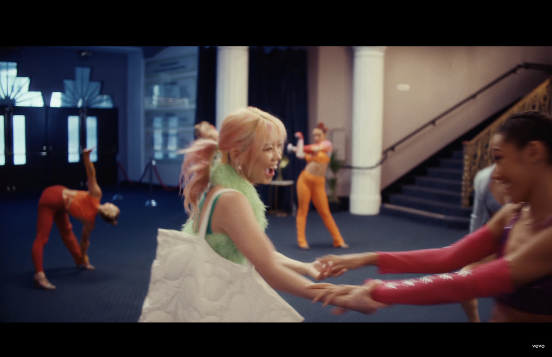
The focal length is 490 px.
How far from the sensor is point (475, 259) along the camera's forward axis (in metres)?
1.58

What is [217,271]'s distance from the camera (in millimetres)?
1503

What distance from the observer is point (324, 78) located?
9422 mm

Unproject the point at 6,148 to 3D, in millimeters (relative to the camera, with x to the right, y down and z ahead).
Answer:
(-1521, -169, 2773)

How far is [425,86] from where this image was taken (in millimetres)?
9867

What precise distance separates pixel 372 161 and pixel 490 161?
201cm

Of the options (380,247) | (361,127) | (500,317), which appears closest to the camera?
(500,317)

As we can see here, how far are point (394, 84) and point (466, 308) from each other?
7.35 metres

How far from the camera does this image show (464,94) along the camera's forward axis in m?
10.2

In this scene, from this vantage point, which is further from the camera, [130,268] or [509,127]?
[130,268]

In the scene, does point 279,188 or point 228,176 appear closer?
point 228,176

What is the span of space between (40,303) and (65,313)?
0.41 m

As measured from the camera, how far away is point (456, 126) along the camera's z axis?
10.3 metres

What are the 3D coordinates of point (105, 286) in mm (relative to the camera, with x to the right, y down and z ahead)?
(-1614, 1023, 4645)

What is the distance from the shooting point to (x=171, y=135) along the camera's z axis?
482 inches

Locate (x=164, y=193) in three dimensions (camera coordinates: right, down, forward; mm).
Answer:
(-2581, 346, 11320)

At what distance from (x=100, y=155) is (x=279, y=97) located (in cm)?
347

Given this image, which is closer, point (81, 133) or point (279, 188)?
point (81, 133)

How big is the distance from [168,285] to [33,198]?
2659 millimetres

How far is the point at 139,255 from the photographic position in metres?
5.79

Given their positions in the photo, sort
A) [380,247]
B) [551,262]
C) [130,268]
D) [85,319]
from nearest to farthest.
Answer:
[551,262], [85,319], [130,268], [380,247]

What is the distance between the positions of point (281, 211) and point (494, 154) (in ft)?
25.4

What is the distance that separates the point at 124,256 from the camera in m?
5.73
